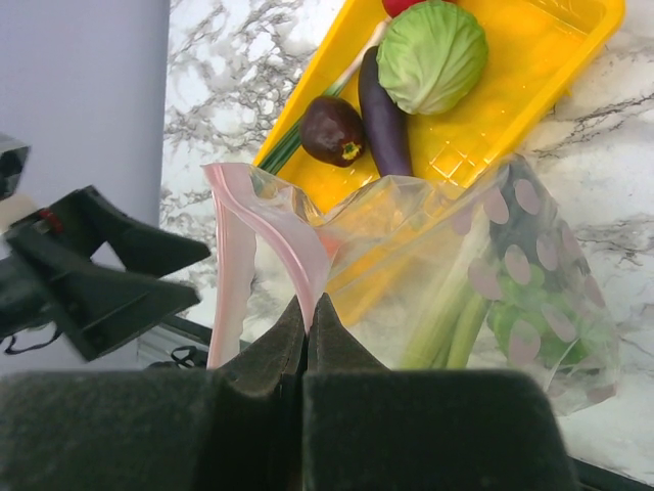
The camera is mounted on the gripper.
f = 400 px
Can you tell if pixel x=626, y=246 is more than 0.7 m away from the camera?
No.
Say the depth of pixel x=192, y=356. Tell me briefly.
Depth: 0.693 m.
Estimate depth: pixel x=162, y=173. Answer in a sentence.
Pixel x=162, y=173 sits about 0.777 m away.
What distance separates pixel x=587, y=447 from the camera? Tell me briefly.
Around 0.352 m.
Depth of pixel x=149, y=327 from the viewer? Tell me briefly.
Maybe 0.286 m.
